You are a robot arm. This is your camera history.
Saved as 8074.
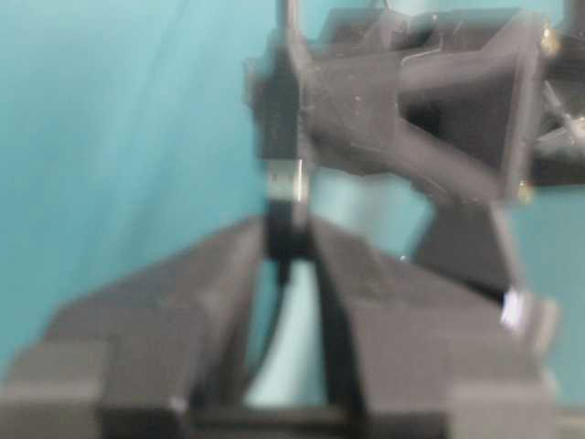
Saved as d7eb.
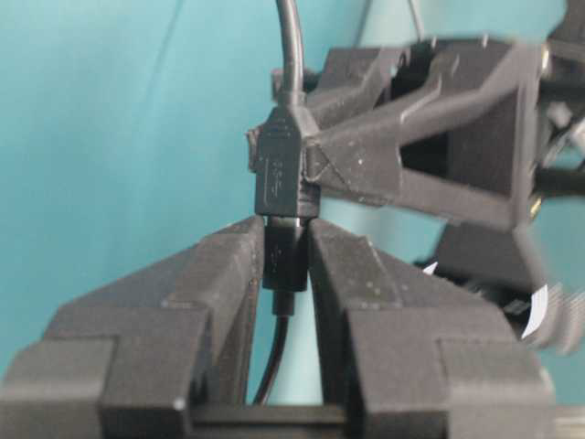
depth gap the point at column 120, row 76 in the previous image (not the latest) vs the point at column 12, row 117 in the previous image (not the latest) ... 47 millimeters
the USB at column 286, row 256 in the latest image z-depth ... 160 millimeters
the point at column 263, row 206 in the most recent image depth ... 159 millimeters
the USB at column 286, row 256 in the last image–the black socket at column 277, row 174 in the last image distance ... 28 millimeters
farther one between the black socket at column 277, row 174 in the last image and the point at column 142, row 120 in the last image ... the point at column 142, row 120 in the last image
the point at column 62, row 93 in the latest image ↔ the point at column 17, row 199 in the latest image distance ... 51 millimeters
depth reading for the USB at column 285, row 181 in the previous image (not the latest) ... 160 millimeters
